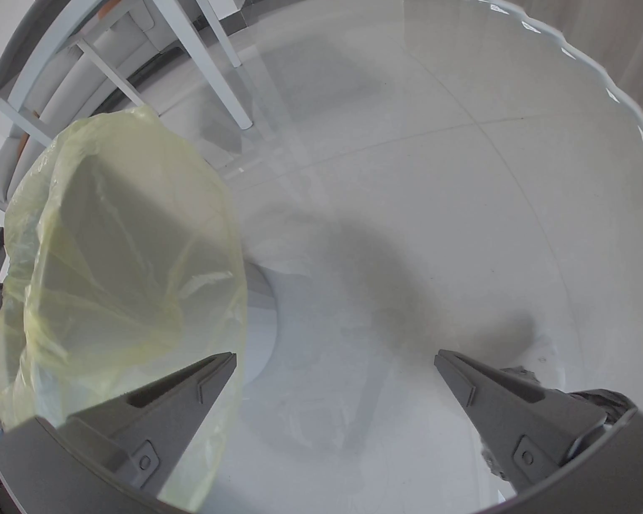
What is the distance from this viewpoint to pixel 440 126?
28.3 centimetres

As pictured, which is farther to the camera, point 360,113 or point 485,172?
point 360,113

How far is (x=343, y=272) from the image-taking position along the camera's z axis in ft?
0.861

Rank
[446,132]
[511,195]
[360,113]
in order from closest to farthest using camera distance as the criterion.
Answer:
[511,195] < [446,132] < [360,113]

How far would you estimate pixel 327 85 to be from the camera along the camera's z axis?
375 millimetres

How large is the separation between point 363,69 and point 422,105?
0.180 meters

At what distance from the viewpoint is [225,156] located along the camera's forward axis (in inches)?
15.09

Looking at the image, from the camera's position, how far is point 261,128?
380mm

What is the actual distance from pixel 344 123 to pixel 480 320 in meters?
0.355

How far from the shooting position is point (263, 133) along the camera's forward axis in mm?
373

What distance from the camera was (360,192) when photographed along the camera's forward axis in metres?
0.285

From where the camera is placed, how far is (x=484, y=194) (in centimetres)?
23.8

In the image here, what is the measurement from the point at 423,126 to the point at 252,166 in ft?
0.969

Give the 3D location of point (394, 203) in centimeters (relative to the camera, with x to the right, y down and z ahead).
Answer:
(9.5, -6.9, 26.8)

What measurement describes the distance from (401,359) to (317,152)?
1.032ft

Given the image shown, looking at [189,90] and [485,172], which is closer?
[485,172]

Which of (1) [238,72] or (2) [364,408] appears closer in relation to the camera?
(2) [364,408]

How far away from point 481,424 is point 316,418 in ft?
0.725

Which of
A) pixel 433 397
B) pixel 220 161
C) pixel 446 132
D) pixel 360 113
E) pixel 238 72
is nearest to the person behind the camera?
pixel 433 397

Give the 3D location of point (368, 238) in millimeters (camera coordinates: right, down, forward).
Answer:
(58, -23, 265)

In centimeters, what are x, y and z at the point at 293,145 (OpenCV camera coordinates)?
(-4.9, -19.0, 34.3)

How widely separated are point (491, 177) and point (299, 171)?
287mm

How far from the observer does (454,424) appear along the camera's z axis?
0.180 meters
